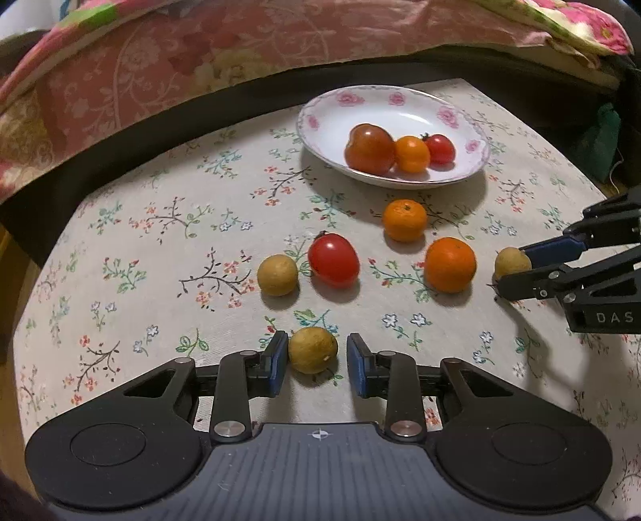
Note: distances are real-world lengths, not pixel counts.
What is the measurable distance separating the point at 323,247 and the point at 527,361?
0.157 meters

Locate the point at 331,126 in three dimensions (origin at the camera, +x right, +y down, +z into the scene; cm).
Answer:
(1.1, -14.9, 28.4)

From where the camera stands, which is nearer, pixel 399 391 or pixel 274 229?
pixel 399 391

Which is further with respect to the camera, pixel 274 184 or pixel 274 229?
pixel 274 184

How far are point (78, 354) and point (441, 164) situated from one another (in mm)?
347

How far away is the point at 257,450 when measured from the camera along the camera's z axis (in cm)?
5.2

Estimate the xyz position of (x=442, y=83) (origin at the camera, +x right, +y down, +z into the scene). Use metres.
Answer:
(0.186, -0.286, 0.365)

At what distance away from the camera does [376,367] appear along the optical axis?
11.3 cm

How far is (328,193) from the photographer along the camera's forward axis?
0.803 ft

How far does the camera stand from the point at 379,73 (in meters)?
0.331

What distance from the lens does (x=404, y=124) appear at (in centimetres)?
29.2

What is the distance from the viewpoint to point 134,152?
27.8 cm

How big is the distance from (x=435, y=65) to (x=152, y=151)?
1.333ft

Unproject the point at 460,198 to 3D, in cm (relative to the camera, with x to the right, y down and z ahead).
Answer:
(12.3, -6.3, 23.7)

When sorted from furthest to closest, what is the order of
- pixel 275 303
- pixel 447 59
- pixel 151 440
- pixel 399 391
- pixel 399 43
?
pixel 447 59, pixel 399 43, pixel 275 303, pixel 399 391, pixel 151 440

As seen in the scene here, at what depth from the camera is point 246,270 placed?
0.671 feet

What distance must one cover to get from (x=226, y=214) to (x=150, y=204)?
0.291ft

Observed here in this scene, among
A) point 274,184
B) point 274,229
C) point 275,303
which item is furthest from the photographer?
point 274,184

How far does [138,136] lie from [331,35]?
9.87 inches

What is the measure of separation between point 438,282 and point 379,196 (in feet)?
0.319

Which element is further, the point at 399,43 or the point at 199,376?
the point at 399,43

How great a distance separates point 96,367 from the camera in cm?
16.0

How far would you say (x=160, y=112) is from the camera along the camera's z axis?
259 millimetres
